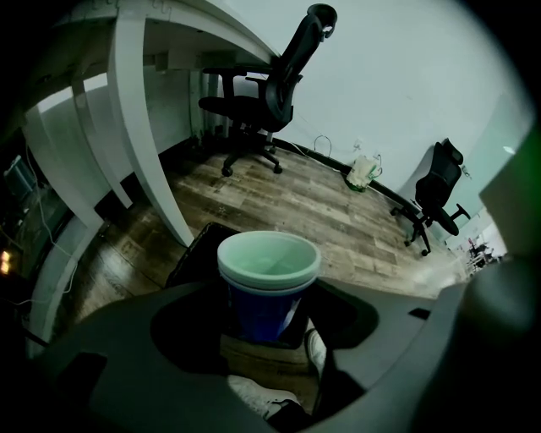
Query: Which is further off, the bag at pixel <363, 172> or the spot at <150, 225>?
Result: the bag at pixel <363, 172>
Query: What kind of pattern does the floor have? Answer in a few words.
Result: Wood-look planks
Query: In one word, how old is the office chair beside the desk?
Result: Unknown
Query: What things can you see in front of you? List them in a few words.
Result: Cup, office chairs, desk, bag, cables, shoes
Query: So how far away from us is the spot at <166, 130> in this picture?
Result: 677 millimetres
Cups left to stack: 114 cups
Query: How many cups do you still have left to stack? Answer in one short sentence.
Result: I have 114 cups left to stack.
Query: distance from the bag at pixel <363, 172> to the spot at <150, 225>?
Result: 1608 millimetres
